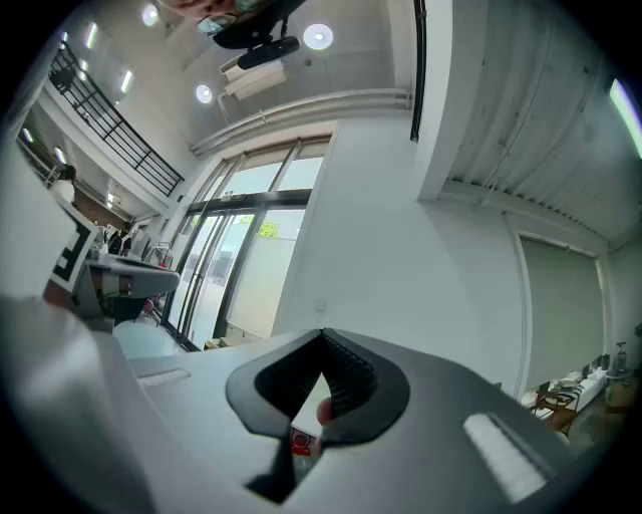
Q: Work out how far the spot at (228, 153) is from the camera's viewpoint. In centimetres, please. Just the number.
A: 351.3
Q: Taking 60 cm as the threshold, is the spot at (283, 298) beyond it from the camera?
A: Yes
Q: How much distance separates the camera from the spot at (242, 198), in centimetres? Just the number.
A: 239.9
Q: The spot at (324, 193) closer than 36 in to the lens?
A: No
